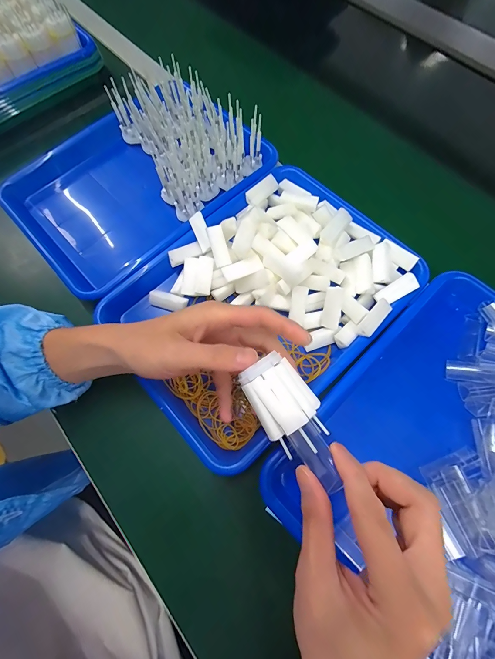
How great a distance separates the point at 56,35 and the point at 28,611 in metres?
0.756

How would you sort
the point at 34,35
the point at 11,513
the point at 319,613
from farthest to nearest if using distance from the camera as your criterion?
the point at 34,35
the point at 11,513
the point at 319,613

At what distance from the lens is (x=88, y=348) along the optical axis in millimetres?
258

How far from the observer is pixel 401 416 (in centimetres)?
32.3

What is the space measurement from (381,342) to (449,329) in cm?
9.0

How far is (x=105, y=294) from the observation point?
346 mm

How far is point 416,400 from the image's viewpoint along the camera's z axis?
32.3cm

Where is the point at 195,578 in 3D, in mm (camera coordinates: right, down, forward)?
(-77, 370, 435)

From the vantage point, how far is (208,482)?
1.716 feet

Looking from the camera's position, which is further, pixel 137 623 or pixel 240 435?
pixel 137 623

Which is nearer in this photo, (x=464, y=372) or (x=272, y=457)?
(x=272, y=457)

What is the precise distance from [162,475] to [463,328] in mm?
510

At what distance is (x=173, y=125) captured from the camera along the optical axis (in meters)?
0.435

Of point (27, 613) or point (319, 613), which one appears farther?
point (27, 613)

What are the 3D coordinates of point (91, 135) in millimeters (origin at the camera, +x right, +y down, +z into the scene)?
(-235, -293, 442)

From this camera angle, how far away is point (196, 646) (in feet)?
1.240

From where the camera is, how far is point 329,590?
165mm

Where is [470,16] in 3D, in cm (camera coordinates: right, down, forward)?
(99.9, -140.3, 131.2)

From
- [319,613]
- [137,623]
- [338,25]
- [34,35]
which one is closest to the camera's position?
[319,613]

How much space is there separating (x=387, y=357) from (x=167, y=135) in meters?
0.429

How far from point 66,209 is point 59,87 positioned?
0.236m

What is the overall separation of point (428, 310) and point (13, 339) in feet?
1.432

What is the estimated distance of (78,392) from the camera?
31.1 centimetres
